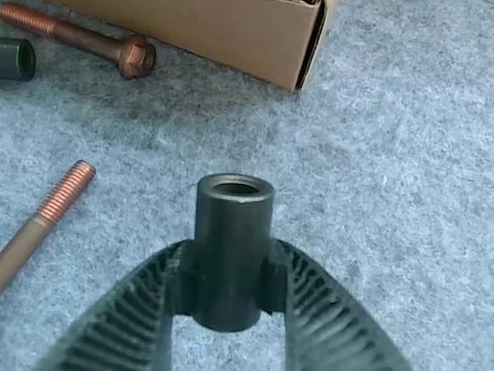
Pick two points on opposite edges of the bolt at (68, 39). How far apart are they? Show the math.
Actual span ≈ 6.8 cm
Edges: (18, 27), (155, 62)
Span in the image = √((155 − 18)² + (62 − 27)²) = 141 px
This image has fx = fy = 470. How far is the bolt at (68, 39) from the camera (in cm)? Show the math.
Distance from the camera = focal length × actual span ÷ span in the image = 470 × 6.8 ÷ 141 = 22.7 cm
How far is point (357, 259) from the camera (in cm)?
20.0
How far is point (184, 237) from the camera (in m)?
0.198
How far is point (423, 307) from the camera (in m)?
0.195
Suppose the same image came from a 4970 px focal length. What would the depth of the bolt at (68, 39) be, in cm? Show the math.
Distance from the camera = focal length × actual span ÷ span in the image = 4970 × 6.8 ÷ 141 = 239.7 cm
